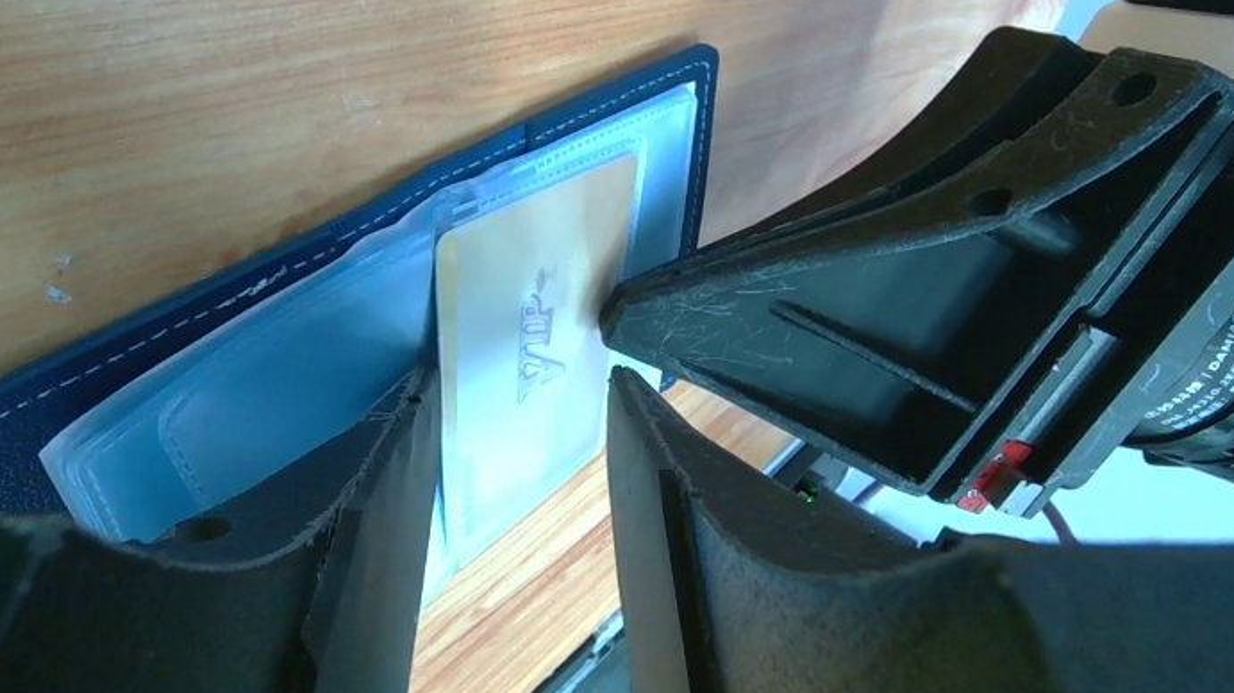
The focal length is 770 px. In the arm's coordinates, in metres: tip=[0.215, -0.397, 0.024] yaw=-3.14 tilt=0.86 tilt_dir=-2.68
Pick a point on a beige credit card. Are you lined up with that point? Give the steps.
Beige credit card: pixel (527, 261)
Spot straight below the gripper: (478, 352)
Error right in the image: about 0.012 m
Error up in the image: about 0.017 m
Image right, in the arm's axes = (cos(yaw), sin(yaw)) = (cos(-3.14), sin(-3.14)) = (-1.000, -0.002)
Image up, in the arm's axes = (-sin(yaw), cos(yaw)) = (0.002, -1.000)
Move = error right * image right + error up * image up = 0.012 * (-1.000, -0.002) + 0.017 * (0.002, -1.000) = (-0.012, -0.017) m
New position = tip + move = (0.215, -0.397) + (-0.012, -0.017) = (0.203, -0.414) m
Length of the move = sqrt((-0.012)^2 + (-0.017)^2) = 0.021 m
Lined up (within 0.02 m)? 0.021 >= 0.02, so no
